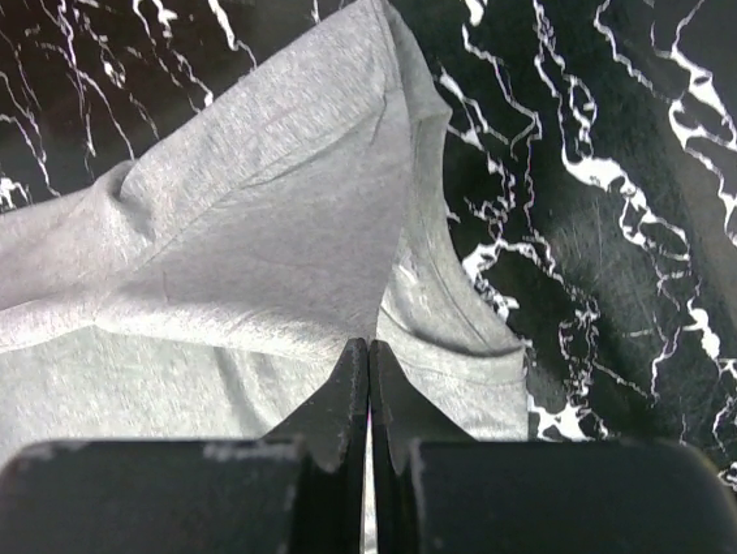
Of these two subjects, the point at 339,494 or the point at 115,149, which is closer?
the point at 339,494

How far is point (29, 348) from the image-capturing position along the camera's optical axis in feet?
1.382

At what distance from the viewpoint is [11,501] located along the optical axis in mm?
32

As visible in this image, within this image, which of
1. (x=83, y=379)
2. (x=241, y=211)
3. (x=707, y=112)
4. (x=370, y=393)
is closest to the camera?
(x=370, y=393)

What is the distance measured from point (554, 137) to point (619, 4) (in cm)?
7.1

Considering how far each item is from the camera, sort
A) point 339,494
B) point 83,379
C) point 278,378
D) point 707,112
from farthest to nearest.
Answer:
point 83,379 → point 278,378 → point 707,112 → point 339,494

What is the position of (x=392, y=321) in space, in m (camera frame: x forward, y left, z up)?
(0.322, -0.015, -0.028)

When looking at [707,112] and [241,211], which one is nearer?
[707,112]

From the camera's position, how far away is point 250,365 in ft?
1.189

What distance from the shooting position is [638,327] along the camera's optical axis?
0.934 ft

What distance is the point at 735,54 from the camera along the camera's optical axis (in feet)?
0.812

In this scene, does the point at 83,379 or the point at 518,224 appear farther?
the point at 83,379

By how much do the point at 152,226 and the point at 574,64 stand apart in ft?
0.904

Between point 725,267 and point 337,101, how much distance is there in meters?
0.229

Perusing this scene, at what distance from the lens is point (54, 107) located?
1.209 ft

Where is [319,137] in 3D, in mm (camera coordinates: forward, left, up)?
(295, 28, 80)

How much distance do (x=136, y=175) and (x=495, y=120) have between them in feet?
0.777

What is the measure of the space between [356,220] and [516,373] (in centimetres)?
13.1

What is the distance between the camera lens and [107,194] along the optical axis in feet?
1.141

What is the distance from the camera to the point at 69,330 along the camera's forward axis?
14.77 inches

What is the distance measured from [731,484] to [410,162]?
0.859 ft

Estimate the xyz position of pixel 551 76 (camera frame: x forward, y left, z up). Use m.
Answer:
(0.273, -0.098, 0.108)

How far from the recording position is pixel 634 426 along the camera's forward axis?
0.296 m
